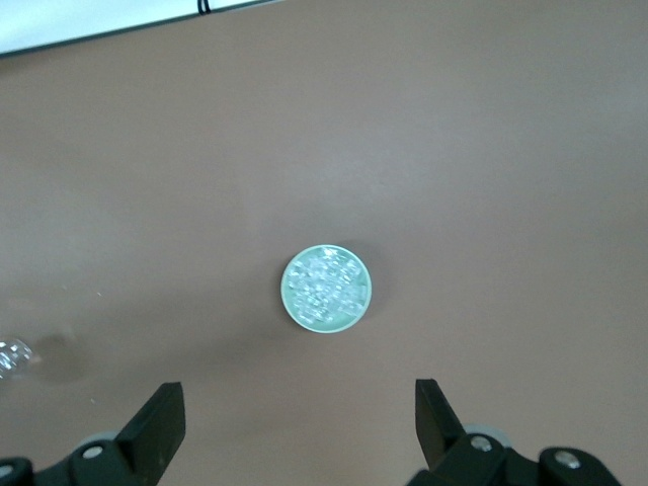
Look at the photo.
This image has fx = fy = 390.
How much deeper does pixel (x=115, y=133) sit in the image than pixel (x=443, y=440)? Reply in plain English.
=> Pixel (x=115, y=133) sits 502 millimetres further back.
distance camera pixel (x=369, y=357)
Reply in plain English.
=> It's roughly 654 millimetres from the lens.
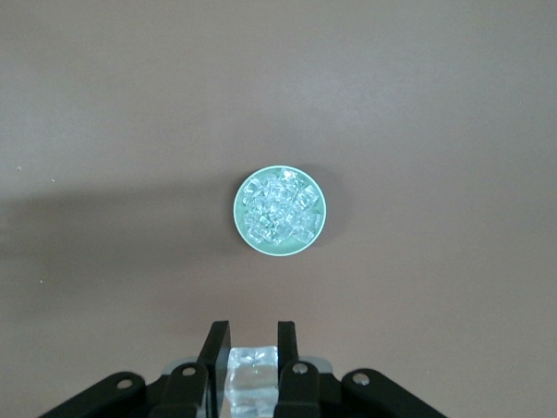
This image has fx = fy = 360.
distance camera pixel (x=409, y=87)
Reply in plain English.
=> It's roughly 530 millimetres from the lens.
